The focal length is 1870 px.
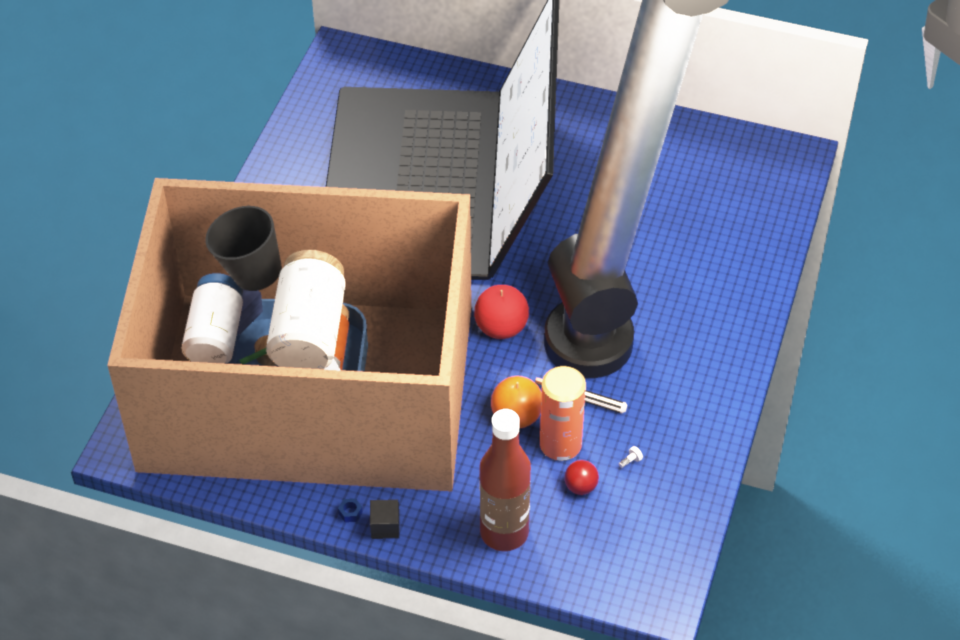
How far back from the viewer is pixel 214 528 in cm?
336.9

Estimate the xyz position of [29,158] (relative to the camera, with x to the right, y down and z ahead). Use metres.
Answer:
(-0.952, -0.341, 3.950)

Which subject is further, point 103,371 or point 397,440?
point 103,371

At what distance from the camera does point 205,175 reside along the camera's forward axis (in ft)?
12.851

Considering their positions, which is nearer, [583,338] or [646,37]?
[646,37]

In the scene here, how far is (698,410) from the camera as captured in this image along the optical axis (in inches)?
94.78

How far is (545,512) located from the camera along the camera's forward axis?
2.311 meters

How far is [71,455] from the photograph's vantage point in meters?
3.471

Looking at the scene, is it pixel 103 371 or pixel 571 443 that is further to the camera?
pixel 103 371

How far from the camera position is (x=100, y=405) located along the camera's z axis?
3543 mm

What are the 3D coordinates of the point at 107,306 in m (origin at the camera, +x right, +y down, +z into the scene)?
(-0.736, -0.027, 3.695)

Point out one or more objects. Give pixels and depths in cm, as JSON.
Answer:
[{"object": "jar", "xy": [306, 311], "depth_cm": 223.3}, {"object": "cube", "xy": [384, 519], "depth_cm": 226.5}]

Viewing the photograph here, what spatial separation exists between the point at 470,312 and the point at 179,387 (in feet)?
1.523

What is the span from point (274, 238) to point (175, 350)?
0.260m

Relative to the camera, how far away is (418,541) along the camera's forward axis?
7.498ft

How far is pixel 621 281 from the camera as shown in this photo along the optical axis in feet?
7.647

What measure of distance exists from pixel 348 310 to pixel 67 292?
1.407 metres

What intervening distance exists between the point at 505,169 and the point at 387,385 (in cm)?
53.1
